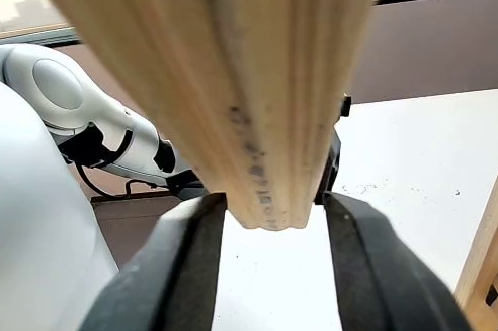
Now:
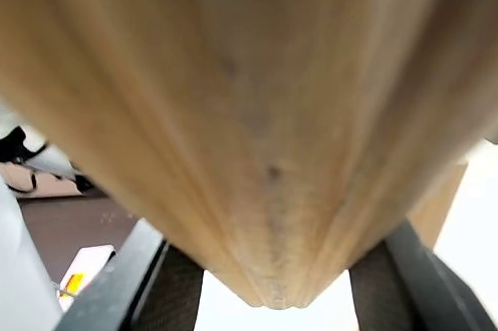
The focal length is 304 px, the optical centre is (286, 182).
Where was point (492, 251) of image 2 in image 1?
out of view
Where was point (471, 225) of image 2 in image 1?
out of view
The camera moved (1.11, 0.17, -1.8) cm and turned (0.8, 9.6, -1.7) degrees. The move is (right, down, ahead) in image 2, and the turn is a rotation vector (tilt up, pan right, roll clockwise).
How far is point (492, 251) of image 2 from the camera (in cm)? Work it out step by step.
Same point in image 1: out of view, so can't triangulate
Depth by eye ~ 45.4 cm
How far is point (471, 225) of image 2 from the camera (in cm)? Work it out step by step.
Same point in image 1: out of view, so can't triangulate
Depth by eye ~ 50.3 cm
